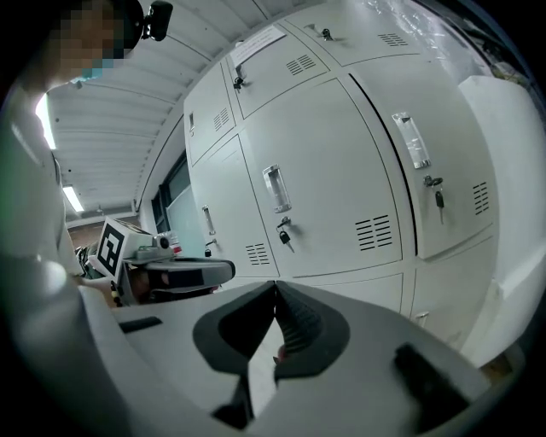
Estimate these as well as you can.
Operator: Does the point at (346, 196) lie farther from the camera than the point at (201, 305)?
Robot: yep
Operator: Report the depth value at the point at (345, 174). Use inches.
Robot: 9 inches
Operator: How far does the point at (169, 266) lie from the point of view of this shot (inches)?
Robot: 5 inches
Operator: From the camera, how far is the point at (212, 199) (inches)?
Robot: 16 inches
